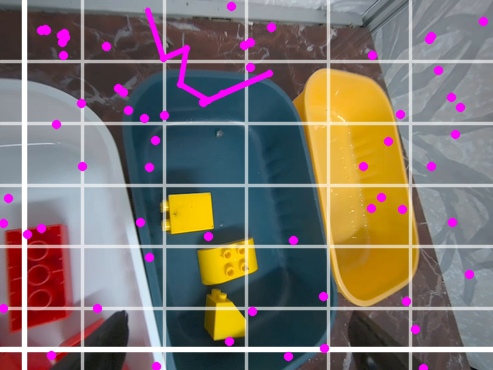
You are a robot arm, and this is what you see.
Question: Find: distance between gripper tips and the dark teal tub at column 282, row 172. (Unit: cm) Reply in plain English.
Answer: 18.4cm away.

